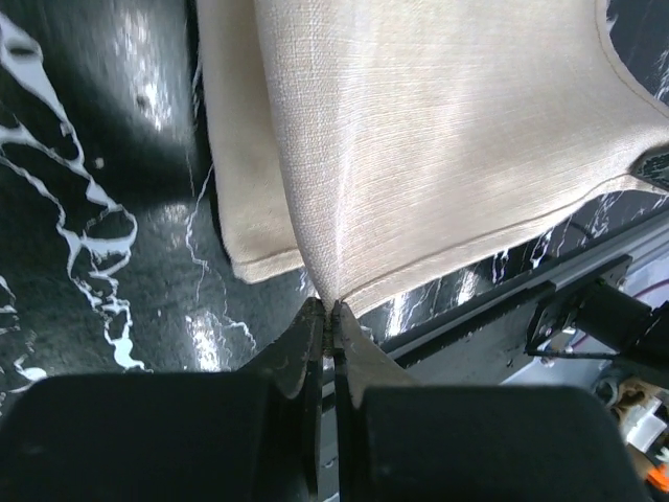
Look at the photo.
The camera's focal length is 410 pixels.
closer to camera: the surface at [550, 105] or the surface at [483, 31]?
the surface at [483, 31]
What is the depth value of the surface at [644, 319]?
~42.6 cm
The surface at [292, 145] is less than 20 cm from camera, true? Answer yes or no.
yes
Depth reading at the surface at [111, 139]?
~14.2 cm
Distance from camera to the surface at [587, 304] minus distance to the surface at [38, 82]: what is it?
~34.1 cm
